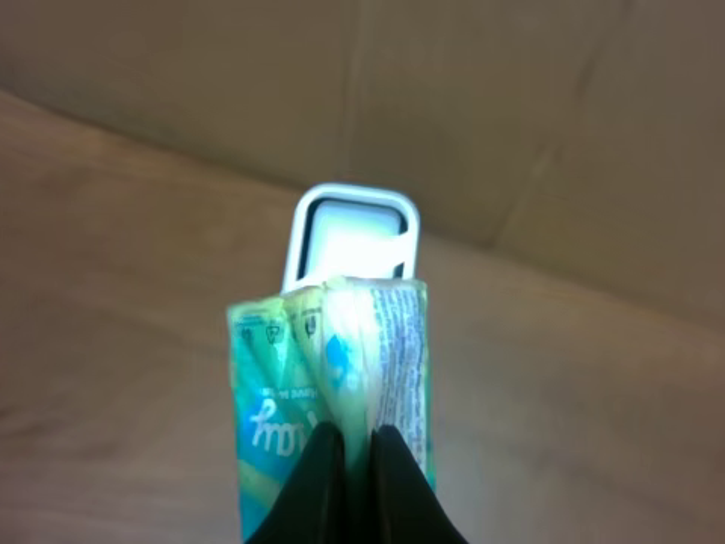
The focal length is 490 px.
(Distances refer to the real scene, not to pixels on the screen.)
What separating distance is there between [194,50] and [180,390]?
0.843 ft

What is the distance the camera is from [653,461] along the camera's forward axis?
35.9 centimetres

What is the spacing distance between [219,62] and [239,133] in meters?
0.071

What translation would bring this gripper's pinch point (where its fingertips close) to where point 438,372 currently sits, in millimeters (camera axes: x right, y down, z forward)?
(58, 44, 289)

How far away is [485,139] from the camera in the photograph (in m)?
0.346

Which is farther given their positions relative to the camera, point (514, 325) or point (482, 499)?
point (514, 325)

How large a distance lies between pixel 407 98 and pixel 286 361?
282 mm

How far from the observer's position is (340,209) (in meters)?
0.346

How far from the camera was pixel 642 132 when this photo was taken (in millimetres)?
302

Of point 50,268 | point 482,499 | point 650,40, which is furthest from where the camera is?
point 50,268

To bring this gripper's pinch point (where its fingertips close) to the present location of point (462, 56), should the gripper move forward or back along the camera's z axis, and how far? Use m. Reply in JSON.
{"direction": "forward", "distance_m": 0.206}

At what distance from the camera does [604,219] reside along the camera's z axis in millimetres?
371

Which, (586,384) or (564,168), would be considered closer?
(564,168)

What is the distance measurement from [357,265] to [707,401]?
0.302m

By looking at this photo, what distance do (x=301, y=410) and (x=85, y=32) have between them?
1.409 ft

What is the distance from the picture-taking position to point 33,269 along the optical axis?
407 mm

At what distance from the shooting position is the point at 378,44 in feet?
1.031

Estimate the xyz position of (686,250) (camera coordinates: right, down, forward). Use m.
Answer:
(0.249, -0.017, 0.369)

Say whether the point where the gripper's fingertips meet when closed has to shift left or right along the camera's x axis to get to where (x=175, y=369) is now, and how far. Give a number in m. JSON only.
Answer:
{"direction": "left", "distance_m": 0.143}

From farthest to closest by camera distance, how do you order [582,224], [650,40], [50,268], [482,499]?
[50,268]
[582,224]
[482,499]
[650,40]

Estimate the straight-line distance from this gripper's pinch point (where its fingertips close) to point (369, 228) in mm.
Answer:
259

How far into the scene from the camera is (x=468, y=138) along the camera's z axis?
350 millimetres

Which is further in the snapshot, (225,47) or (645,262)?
(645,262)

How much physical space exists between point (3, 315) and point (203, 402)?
0.583 ft

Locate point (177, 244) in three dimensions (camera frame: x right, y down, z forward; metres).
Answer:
(-0.160, -0.024, 0.426)

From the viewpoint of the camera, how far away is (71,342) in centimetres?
38.1

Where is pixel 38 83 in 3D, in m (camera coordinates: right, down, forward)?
(-0.313, -0.182, 0.474)
